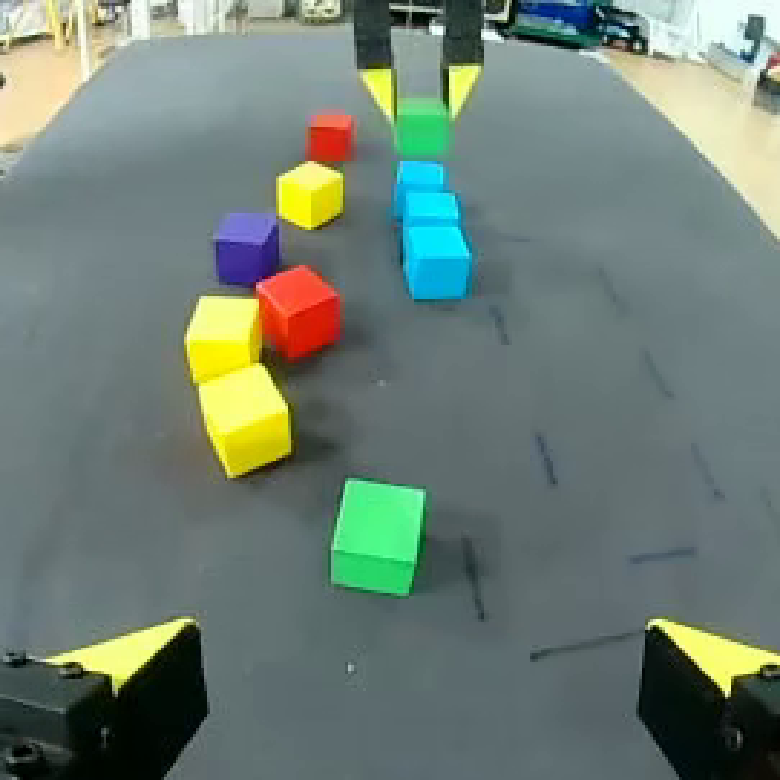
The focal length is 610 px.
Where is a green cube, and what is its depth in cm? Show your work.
Pixel: (378, 516)
Edges: (368, 591), (386, 483)
Size in the image = sqrt((386 - 368)**2 + (591 - 483)**2) = 109 px
Actual size ~ 4.1 cm
Distance from the camera = focal length * actual size / size in the image = 610 * 4.1 / 109 = 22.9 cm
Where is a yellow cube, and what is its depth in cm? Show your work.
Pixel: (243, 407)
Edges: (230, 375), (265, 464)
Size in the image = sqrt((265 - 230)**2 + (464 - 375)**2) = 96 px
Actual size ~ 3.9 cm
Distance from the camera = focal length * actual size / size in the image = 610 * 3.9 / 96 = 24.8 cm
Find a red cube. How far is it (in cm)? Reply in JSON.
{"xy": [300, 309], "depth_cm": 27.7}
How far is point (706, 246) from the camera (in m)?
0.43
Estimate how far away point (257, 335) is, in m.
0.27
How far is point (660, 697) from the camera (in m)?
0.09
